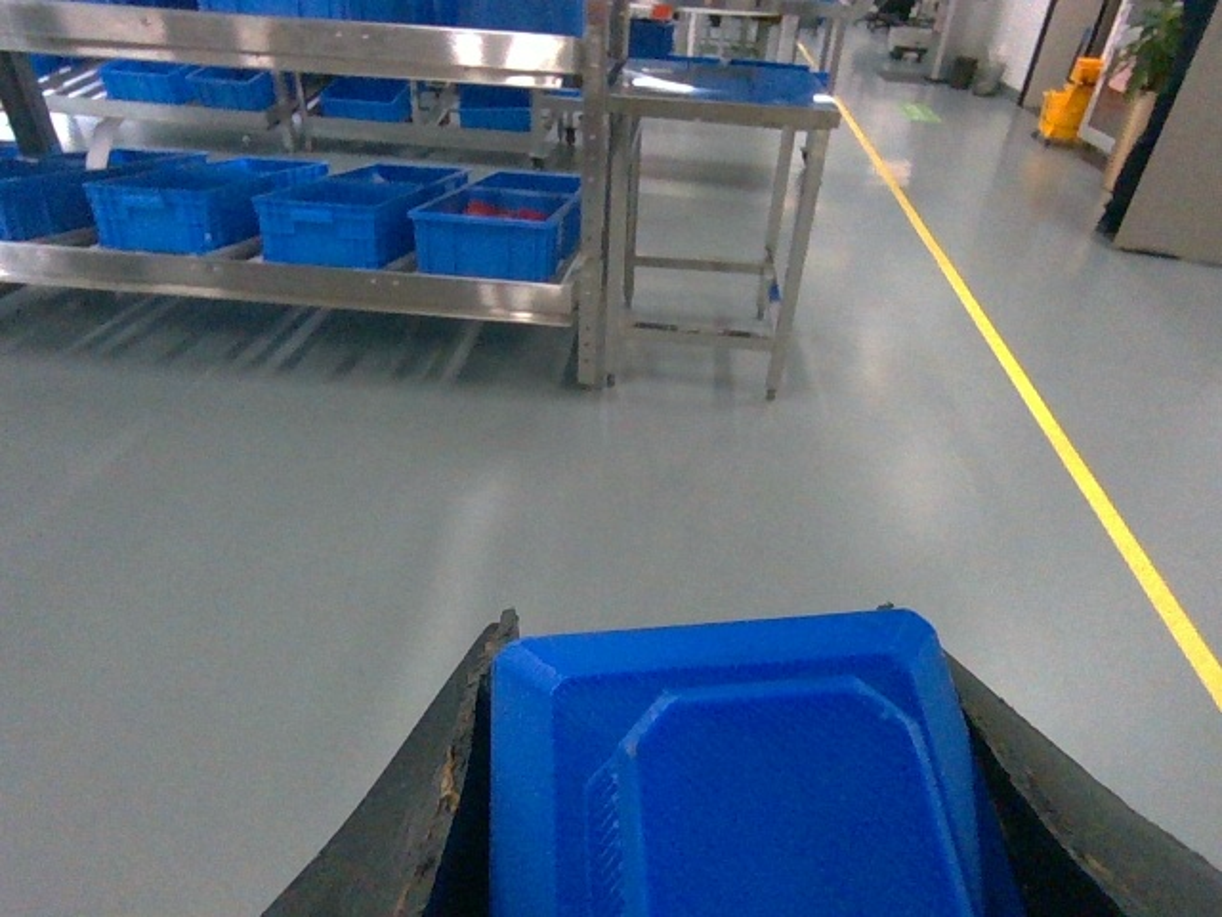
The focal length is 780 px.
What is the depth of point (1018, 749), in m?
0.073
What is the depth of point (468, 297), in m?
1.933
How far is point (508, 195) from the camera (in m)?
2.260
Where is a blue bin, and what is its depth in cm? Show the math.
Pixel: (461, 243)
Opposite edges: (414, 227), (562, 238)
Size in pixels = √((562 − 414)² + (238 − 227)²) = 148 px
True size ≈ 35.9 cm
Distance = focal length × true size / size in pixels = 780 × 35.9 / 148 = 189.2 cm
